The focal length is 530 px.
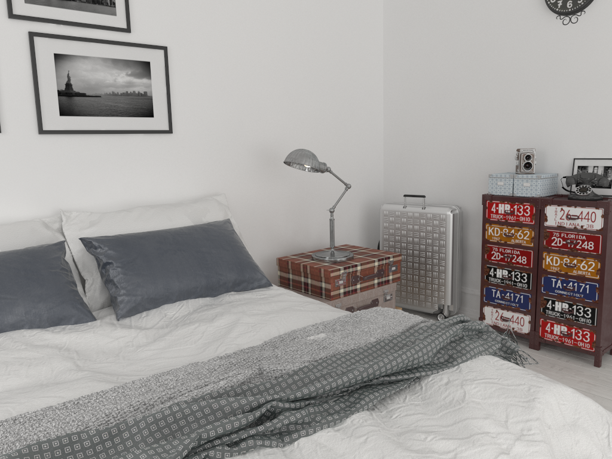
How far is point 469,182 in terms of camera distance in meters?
3.77

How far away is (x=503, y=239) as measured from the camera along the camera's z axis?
3.32 m

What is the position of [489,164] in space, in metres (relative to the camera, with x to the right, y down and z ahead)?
(1.26, -0.44, 3.63)

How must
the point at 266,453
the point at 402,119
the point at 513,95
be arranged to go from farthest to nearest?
the point at 402,119, the point at 513,95, the point at 266,453

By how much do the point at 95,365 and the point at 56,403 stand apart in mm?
326

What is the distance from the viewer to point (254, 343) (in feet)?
6.45

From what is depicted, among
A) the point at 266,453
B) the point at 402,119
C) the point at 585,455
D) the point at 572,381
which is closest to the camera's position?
the point at 266,453

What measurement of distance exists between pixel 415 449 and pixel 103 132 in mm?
2283

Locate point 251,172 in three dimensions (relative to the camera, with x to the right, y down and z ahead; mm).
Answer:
(-357, -377, 3497)

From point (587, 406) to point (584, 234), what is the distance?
1.56m

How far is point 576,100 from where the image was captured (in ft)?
10.4

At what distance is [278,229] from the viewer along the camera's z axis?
369cm

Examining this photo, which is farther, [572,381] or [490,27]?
[490,27]

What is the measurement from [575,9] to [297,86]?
175 cm

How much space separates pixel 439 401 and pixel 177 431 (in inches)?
29.7

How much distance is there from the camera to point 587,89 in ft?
10.2

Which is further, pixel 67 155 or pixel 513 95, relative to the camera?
pixel 513 95

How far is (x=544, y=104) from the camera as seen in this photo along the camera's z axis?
330 cm

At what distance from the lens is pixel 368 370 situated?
1574 millimetres

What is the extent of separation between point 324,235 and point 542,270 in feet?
5.01

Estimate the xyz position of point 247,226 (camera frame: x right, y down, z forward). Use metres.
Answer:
(-0.39, -0.02, 3.52)

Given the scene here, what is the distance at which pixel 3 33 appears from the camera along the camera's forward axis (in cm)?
249

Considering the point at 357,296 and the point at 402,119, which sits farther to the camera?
the point at 402,119
